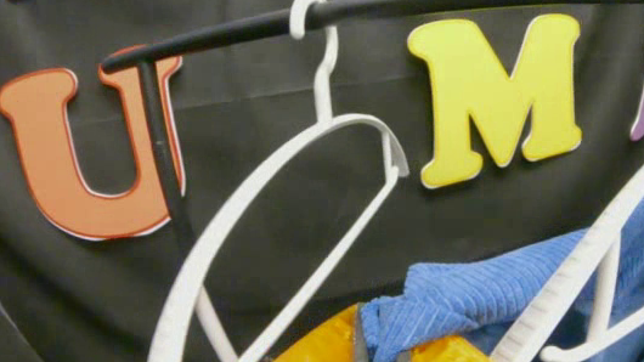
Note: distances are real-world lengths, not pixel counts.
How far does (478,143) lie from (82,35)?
63.1 centimetres

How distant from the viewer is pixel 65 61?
43.6cm

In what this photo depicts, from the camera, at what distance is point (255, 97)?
1.653 feet

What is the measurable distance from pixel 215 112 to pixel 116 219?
0.229 metres

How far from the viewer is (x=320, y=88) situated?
23.7cm

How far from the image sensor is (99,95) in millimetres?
463

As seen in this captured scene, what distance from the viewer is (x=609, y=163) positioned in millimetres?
643

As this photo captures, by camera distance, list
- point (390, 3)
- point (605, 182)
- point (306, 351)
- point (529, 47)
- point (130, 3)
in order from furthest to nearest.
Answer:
point (605, 182) → point (529, 47) → point (130, 3) → point (390, 3) → point (306, 351)

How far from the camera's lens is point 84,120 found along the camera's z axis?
1.534 feet

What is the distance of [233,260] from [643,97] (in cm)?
87.2

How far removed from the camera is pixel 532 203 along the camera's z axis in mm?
643

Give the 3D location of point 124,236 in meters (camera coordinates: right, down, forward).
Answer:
(-0.291, 0.097, 0.514)

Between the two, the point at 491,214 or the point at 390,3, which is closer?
the point at 390,3

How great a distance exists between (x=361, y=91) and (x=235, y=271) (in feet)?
1.167

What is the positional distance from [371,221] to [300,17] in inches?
17.22

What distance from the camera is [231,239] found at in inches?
21.92

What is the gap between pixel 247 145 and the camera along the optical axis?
52.3cm

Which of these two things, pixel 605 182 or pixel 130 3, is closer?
pixel 130 3

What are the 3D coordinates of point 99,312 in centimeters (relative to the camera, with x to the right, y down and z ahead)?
(-38.2, 25.7, 54.3)

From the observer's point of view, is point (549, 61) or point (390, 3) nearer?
point (390, 3)

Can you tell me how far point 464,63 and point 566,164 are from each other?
319 mm

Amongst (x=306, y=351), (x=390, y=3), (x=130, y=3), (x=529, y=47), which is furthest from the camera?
(x=529, y=47)

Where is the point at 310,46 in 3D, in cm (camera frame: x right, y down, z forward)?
(-2.0, -20.1, 48.9)
